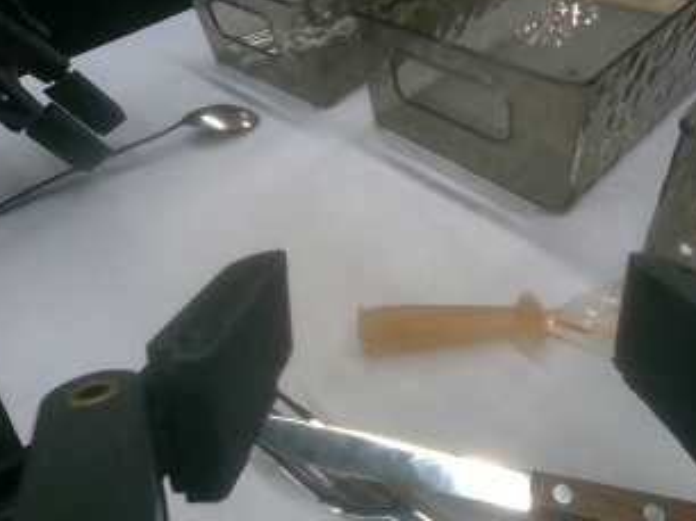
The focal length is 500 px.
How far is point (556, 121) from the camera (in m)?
0.222
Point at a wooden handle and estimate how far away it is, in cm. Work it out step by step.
Position in the image: (403, 326)
Opposite edges: (358, 327), (544, 319)
Size in the image = sqrt((544 - 358)**2 + (327 - 319)**2) = 186 px
Real size ~ 7.8 cm
Depth = focal length * real size / size in the image = 500 * 7.8 / 186 = 21.0 cm
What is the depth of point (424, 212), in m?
0.274
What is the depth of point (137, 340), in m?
0.235
